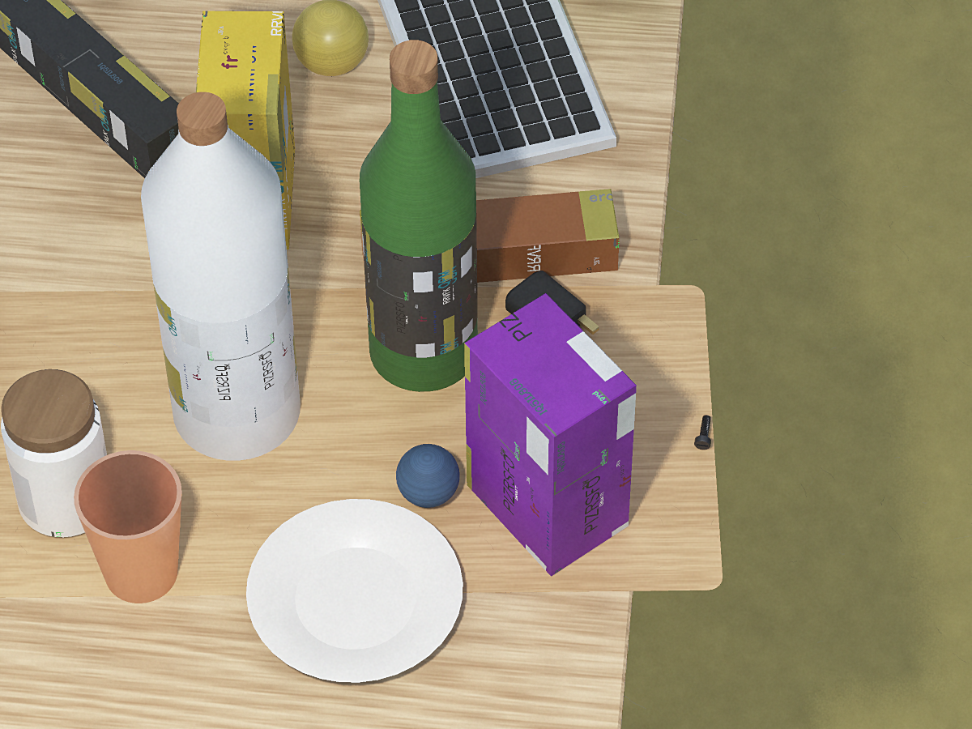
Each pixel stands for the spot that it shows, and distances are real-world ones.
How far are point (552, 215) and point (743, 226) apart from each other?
1.11 metres

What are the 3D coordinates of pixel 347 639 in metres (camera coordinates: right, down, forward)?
(-0.091, 0.179, 2.036)

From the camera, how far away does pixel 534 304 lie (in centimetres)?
200.0

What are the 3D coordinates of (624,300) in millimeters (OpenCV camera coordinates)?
(98, -45, 2206)

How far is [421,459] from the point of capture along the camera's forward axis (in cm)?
207.4

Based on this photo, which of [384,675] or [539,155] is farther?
[539,155]

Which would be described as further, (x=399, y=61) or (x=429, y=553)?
(x=429, y=553)

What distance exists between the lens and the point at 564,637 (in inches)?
80.38

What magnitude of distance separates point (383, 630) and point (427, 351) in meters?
0.20

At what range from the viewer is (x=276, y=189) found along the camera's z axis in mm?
1961

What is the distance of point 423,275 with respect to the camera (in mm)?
2055

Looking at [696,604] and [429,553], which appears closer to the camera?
[429,553]

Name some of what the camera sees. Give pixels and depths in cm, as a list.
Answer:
- box [548, 433]: 194.4 cm
- bottle [222, 287]: 197.2 cm

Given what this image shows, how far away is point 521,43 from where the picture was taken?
2330mm

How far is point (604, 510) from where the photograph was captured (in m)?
2.05

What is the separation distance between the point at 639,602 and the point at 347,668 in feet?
3.37

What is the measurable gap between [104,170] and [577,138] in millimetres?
346

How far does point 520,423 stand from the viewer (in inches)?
77.71
